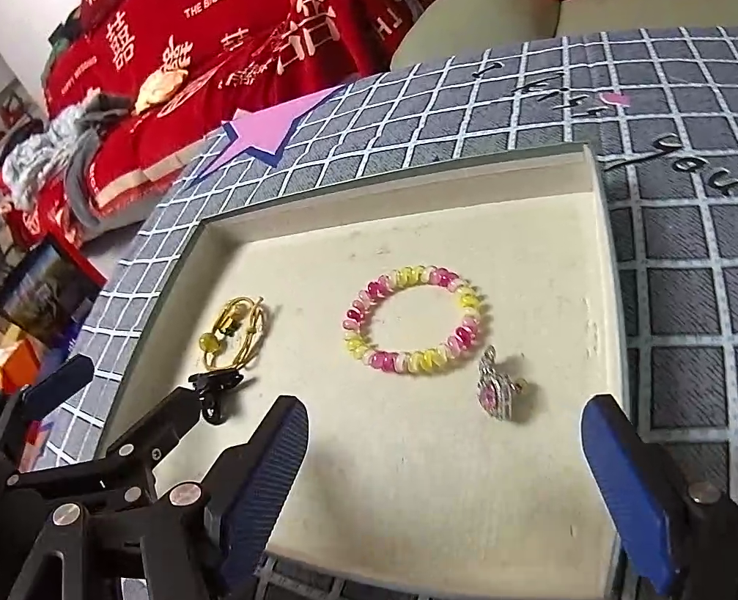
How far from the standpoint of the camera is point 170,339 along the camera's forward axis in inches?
12.02

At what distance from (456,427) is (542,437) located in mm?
37

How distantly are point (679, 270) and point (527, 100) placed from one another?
0.619 feet

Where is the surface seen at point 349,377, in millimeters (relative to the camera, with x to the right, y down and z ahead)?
(-10, 39, 226)

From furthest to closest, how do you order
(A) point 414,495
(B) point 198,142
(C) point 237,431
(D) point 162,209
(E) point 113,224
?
(E) point 113,224 → (B) point 198,142 → (D) point 162,209 → (C) point 237,431 → (A) point 414,495

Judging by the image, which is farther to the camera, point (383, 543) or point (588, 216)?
point (588, 216)

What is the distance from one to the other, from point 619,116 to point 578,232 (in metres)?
0.113

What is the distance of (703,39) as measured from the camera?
0.861ft

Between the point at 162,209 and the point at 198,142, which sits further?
the point at 198,142

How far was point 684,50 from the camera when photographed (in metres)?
0.263

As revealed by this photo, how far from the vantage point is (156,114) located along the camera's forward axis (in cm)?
130.3

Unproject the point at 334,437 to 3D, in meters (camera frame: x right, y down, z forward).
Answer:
(-0.018, 0.065, 0.210)

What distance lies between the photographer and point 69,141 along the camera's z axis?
1916mm

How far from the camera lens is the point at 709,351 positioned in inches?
5.82

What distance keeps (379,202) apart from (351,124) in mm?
157

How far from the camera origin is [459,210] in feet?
0.854

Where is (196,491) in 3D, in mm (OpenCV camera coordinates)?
(-36, 38, 81)

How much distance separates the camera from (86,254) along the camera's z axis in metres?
1.942

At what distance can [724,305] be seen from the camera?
15.4 cm

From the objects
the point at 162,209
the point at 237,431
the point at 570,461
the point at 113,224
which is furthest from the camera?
the point at 113,224

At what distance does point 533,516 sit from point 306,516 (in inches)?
4.04

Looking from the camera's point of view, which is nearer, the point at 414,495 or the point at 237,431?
the point at 414,495

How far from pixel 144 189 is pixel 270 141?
1.162 m
